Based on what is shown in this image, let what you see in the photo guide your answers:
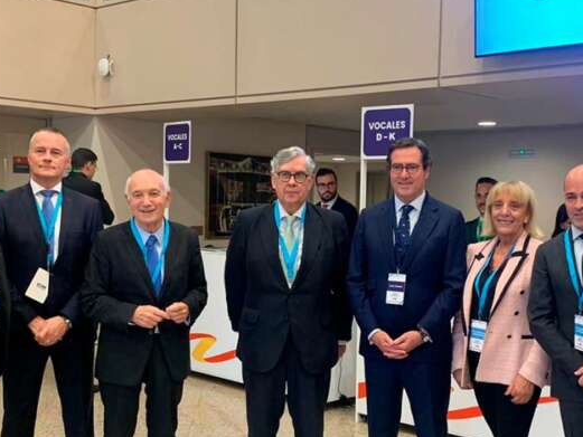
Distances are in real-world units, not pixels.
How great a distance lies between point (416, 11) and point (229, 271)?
9.67ft

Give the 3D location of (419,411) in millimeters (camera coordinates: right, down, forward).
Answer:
(542, 821, 3355)

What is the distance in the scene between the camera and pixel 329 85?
248 inches

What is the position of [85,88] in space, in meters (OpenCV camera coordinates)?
(-1.97, -1.24, 7.88)

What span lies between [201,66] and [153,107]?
0.69m

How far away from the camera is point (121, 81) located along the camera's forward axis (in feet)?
25.5

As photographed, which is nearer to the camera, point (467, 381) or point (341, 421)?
point (467, 381)

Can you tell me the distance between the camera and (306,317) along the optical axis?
11.5 ft

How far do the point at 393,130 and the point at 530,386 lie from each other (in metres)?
2.57

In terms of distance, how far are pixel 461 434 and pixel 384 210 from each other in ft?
7.15

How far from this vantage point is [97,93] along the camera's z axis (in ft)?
26.1

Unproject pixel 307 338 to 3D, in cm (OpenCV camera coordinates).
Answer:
(7, 53, 350)

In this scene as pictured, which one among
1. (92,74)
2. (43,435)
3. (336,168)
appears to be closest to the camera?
(43,435)

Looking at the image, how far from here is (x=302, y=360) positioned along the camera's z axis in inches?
138

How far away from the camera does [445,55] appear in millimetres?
5648

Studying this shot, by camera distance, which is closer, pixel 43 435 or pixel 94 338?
pixel 94 338

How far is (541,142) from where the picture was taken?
907 centimetres

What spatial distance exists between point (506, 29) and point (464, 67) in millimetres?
440

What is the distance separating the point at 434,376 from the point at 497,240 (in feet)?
2.07

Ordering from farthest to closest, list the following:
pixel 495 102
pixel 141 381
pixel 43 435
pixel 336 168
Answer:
pixel 336 168, pixel 495 102, pixel 43 435, pixel 141 381

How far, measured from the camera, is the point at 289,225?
358 centimetres

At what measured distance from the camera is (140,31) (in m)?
7.60

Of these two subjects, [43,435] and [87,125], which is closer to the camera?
[43,435]
